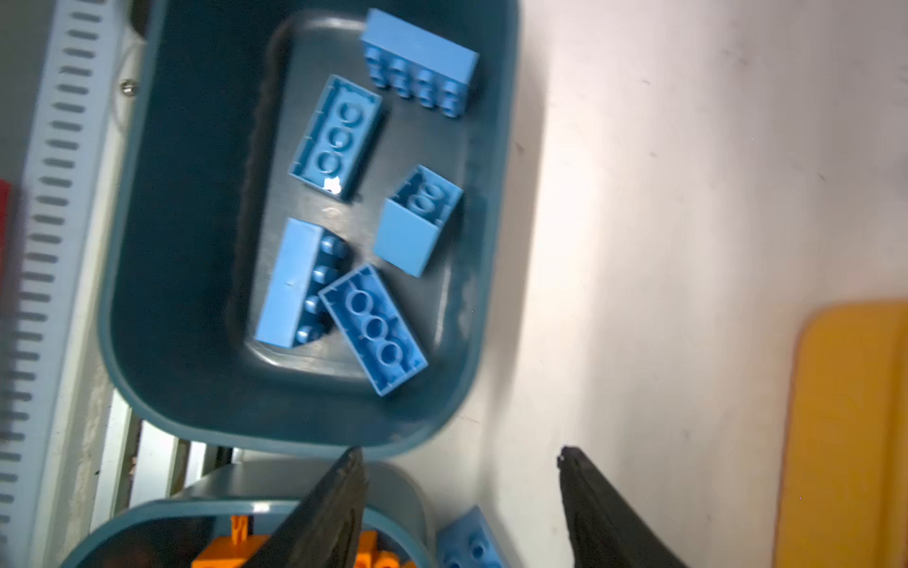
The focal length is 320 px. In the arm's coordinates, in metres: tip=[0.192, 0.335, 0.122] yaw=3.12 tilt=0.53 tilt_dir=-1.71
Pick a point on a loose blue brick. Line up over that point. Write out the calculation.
Loose blue brick: pixel (466, 541)
Where the gripper would land: (447, 408)
Error right in the image ~ 0.013 m
Error up in the image ~ -0.088 m
Image right, in the arm's axes = (cos(yaw), sin(yaw)) = (cos(3.12), sin(3.12)) = (-1.000, 0.022)
Image up, in the arm's axes = (-sin(yaw), cos(yaw)) = (-0.022, -1.000)
Move = error right * image right + error up * image up = 0.013 * (-1.000, 0.022) + (-0.088) * (-0.022, -1.000) = (-0.011, 0.088) m
Target = tip + move = (0.192, 0.335) + (-0.011, 0.088) = (0.181, 0.423) m
Length of the move = sqrt((-0.011)**2 + 0.088**2) = 0.089 m
Lined up before the move (within 0.02 m)? 0.089 >= 0.02, so no
